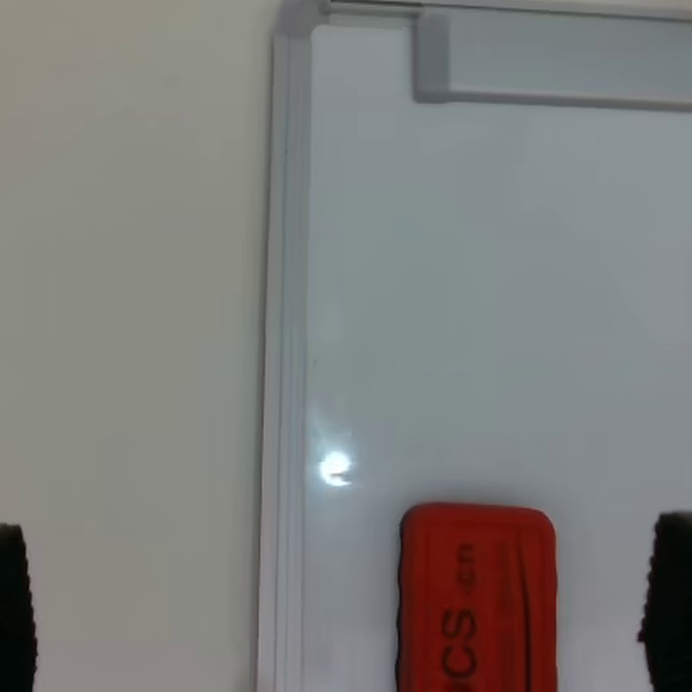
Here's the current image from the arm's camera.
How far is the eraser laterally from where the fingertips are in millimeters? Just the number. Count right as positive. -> +58
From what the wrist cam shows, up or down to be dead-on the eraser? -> down
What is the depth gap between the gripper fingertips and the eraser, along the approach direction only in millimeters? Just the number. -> 185
